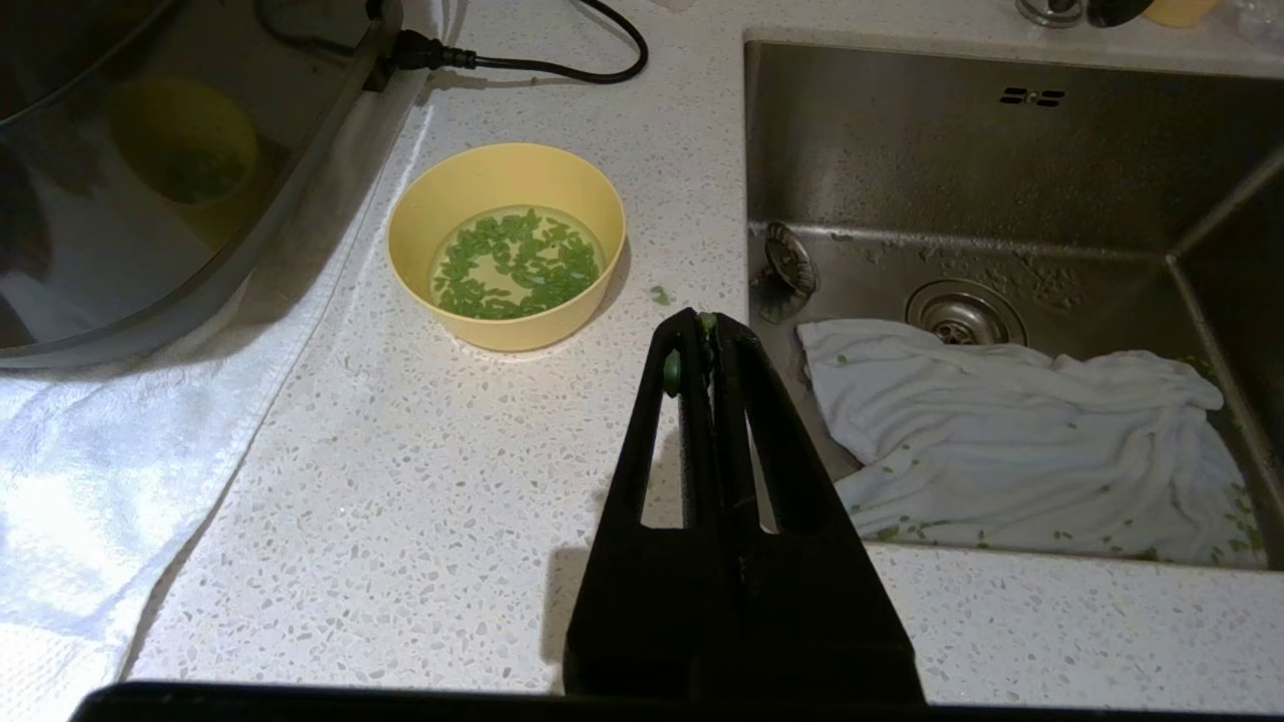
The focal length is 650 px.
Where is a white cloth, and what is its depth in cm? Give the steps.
Position in the image: (1012, 431)
Opposite edges: (825, 426), (1233, 457)
Span in the image = √((1233 - 825)² + (457 - 426)²) = 409 px
Actual span ≈ 30.4 cm
Distance from the camera = focal length · actual span / span in the image = 650 · 30.4 / 409 = 48.3 cm
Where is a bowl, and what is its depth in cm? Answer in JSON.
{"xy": [507, 337], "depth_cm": 31.9}
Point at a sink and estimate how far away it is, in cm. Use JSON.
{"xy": [1004, 170], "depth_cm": 52.1}
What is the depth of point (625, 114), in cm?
40.9
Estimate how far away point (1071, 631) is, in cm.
27.6
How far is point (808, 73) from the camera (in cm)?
47.7
